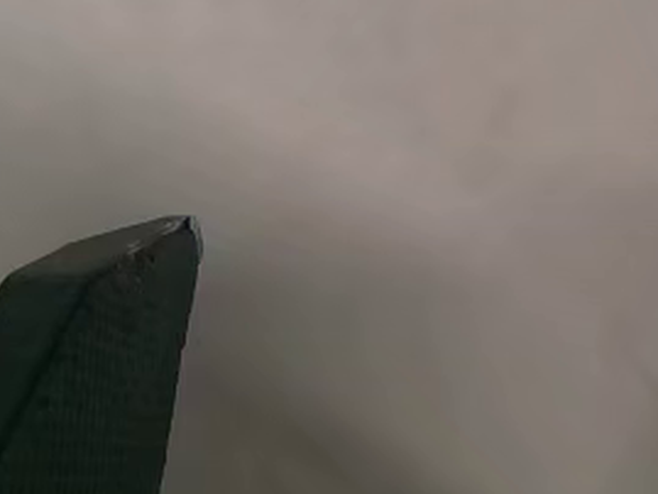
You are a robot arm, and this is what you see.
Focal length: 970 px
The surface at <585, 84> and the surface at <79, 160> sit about 2.5in from each other.
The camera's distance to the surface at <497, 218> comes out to 4.4in.
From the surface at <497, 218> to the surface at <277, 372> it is 1.2in.
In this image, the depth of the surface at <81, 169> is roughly 4.6in.
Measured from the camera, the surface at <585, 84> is 4.8in away.
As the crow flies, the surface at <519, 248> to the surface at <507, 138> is 0.7in.
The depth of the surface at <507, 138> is 4.7in.
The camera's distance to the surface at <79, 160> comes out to 4.7in.
